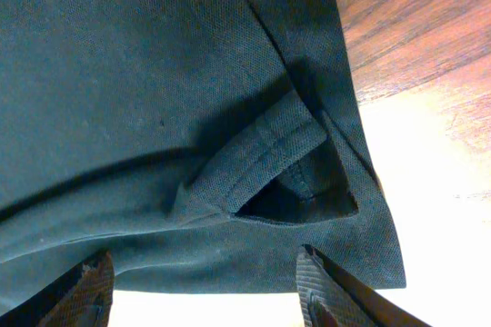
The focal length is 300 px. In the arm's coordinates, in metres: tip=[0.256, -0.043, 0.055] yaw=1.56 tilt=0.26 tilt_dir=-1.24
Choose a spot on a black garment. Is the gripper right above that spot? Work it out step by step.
Black garment: pixel (99, 103)
Where the gripper would land: (223, 206)
Offset right in the image ≈ -0.074 m
Offset up in the image ≈ 0.028 m
Image right, in the arm's axes = (cos(yaw), sin(yaw)) = (cos(1.56), sin(1.56)) = (0.011, 1.000)
Image up, in the arm's axes = (-sin(yaw), cos(yaw)) = (-1.000, 0.011)
Move = offset right · image right + offset up · image up = -0.074 · (0.011, 1.000) + 0.028 · (-1.000, 0.011) = (-0.029, -0.074) m
Target = tip + move = (0.256, -0.043) + (-0.029, -0.074) = (0.227, -0.117) m
Distance to move = √((-0.029)² + (-0.074)²) = 0.079 m
Lined up (within 0.02 m)? 0.079 ≥ 0.02, so no
